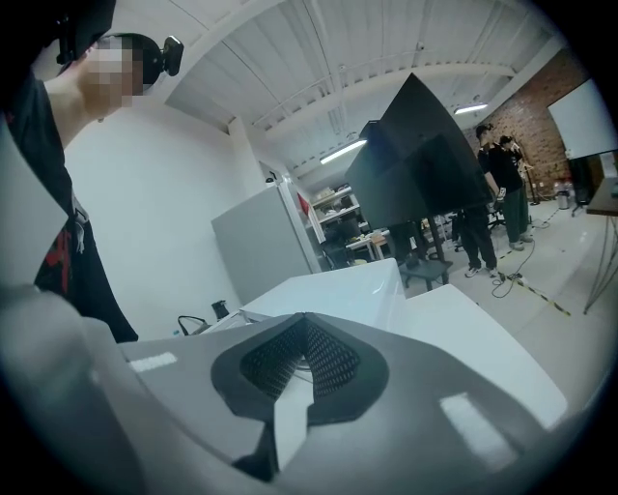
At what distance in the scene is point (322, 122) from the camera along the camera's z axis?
88.97 inches

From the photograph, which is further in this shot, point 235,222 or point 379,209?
point 379,209

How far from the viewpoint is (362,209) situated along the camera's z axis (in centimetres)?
161.2

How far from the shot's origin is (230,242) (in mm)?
859

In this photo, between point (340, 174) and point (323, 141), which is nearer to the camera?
point (323, 141)

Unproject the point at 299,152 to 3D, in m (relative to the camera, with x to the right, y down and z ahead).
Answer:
(-0.192, -2.058, 3.017)

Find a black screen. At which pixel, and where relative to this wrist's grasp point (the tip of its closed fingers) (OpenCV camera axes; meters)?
(415,160), offset (0.656, -0.554, 0.592)

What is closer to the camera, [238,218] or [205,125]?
[238,218]

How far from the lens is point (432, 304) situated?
1.487 ft

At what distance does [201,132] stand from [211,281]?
1529 mm

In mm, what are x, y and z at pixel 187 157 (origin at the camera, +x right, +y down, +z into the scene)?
(-1034, -736, 936)

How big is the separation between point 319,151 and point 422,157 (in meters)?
3.181

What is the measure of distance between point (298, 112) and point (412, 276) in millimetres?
2620

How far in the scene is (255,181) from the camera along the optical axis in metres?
1.476

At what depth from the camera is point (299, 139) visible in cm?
256.9

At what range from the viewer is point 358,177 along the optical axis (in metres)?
1.398

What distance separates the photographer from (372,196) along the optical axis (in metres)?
1.325

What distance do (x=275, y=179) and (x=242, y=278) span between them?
137.2 cm
